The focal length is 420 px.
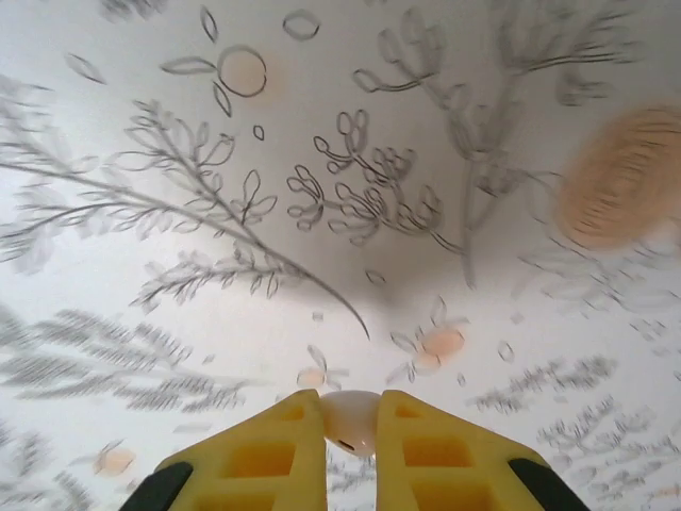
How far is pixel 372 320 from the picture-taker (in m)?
0.120

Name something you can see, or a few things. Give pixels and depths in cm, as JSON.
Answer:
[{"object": "blurred floral table cover", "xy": [319, 160], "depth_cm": 9.1}]

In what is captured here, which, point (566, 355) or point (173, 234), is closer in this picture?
point (173, 234)

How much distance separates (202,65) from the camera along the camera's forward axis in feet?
0.253

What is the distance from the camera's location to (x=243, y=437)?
0.071 meters

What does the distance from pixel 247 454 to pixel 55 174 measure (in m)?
0.067

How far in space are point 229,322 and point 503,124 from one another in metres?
0.084

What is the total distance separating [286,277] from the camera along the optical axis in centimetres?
10.7

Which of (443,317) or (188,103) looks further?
(443,317)

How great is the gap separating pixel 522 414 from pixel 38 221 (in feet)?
0.547

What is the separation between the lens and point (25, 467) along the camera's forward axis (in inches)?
5.29

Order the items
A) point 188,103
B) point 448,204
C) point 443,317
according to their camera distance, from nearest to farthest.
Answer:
1. point 188,103
2. point 448,204
3. point 443,317

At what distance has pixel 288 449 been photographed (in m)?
0.071

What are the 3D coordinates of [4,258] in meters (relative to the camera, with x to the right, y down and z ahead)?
(-0.076, 0.001, 0.093)

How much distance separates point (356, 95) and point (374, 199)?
24 millimetres

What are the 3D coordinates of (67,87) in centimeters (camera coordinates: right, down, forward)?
(-5.1, -3.1, 7.6)

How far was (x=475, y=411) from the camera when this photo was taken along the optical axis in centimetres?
15.3

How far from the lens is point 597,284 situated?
125 millimetres
